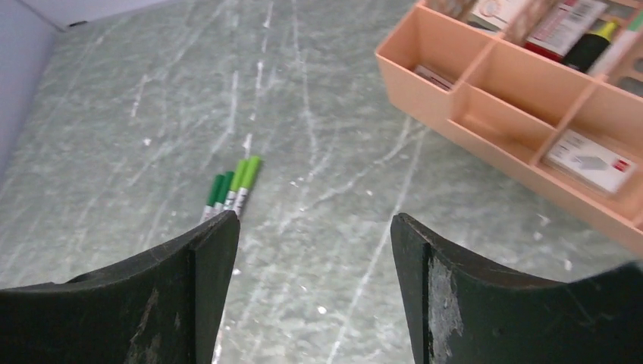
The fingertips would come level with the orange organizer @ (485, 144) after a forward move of 13.5 centimeters.
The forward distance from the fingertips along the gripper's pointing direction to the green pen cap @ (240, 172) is 18.9 centimeters.
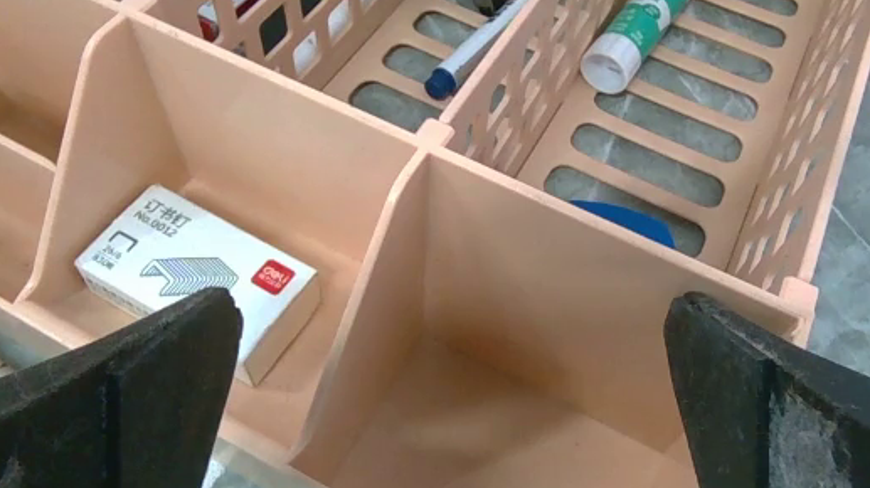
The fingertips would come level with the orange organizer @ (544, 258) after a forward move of 1.2 centimeters.
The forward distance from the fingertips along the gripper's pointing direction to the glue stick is 15.4 centimeters.
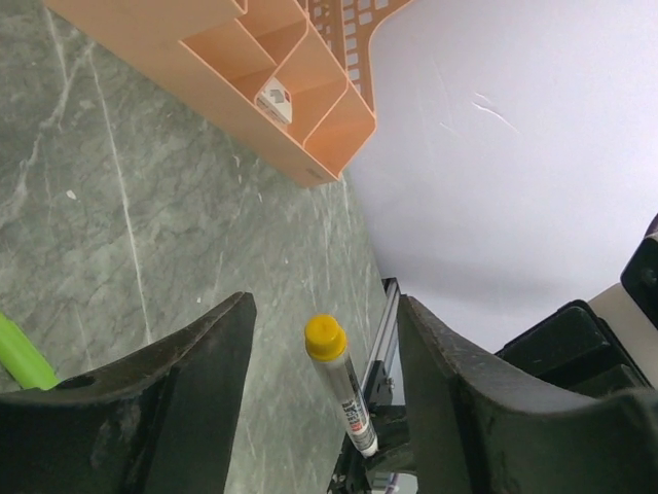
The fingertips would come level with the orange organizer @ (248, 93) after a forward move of 21.9 centimeters.
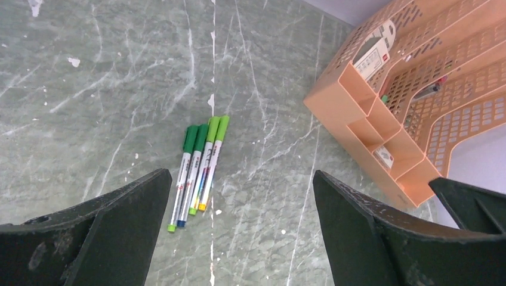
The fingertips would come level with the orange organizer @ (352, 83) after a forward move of 30.9 centimeters.
